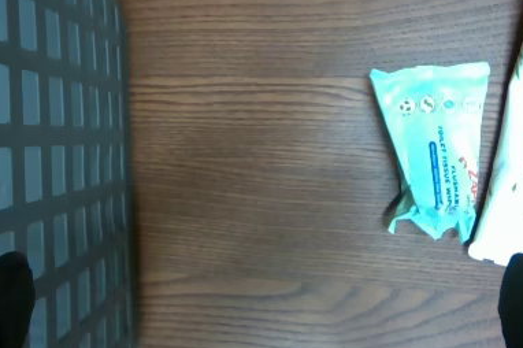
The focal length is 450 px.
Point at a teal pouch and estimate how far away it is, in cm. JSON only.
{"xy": [429, 96], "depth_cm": 31.5}
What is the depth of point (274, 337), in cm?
35.6
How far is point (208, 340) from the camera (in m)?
0.365
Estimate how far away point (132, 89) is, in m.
0.380
